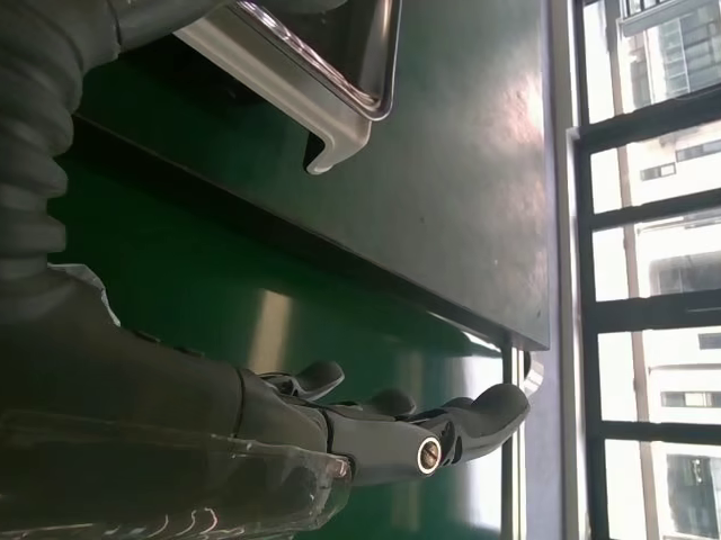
**Which lies at a shorter distance from the camera: the belt at (214, 304) or the scale tray at (339, 78)?**
scale tray

**How far away does the surface at (491, 143) sit from the point where this was shot? Answer in millimetres. Leave out the unit.**
535

**Is the surface at (184, 164) nearer than 600 millimeters to the camera or not?**
Yes

**Is the surface at (651, 460) more in the foreground than the surface at (285, 352)?**
No

